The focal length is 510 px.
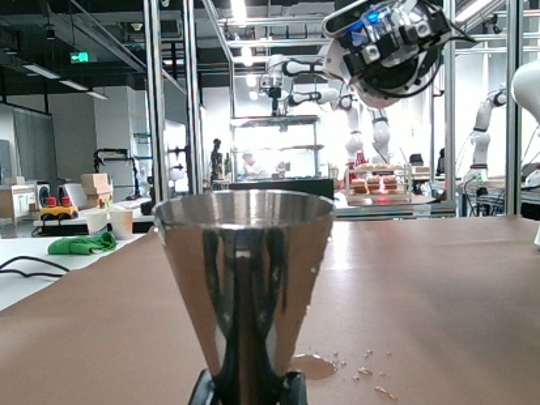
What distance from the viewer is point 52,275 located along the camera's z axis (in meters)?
0.994

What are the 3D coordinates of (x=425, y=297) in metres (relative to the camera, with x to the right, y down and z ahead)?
(0.222, 0.135, 0.713)

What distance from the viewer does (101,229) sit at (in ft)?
5.119

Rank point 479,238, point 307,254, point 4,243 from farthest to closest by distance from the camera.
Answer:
1. point 4,243
2. point 479,238
3. point 307,254

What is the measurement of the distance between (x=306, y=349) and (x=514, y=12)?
1522 millimetres

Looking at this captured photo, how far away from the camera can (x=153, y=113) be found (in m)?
1.628

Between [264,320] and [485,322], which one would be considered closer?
[264,320]

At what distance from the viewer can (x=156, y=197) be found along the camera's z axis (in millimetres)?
1664

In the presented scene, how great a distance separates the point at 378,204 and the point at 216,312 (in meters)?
2.282

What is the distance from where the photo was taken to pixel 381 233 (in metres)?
1.377

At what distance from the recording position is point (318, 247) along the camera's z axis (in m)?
0.124

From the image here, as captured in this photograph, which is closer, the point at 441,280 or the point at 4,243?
the point at 441,280

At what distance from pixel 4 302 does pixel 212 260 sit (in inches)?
33.00

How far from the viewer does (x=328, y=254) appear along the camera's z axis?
1.088 metres

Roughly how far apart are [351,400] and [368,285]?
403mm

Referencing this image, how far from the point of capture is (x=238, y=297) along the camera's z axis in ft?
0.388

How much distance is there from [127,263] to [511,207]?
4.120 ft

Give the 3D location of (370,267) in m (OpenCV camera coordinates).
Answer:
(0.188, 0.121, 0.941)

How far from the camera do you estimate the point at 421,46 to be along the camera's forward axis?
69.9cm

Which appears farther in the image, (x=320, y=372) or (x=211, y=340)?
(x=320, y=372)

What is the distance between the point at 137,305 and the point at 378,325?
35.4cm

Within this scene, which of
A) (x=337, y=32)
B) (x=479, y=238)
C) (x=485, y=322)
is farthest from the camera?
(x=479, y=238)

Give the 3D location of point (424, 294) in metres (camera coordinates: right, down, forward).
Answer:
(0.225, 0.135, 0.730)
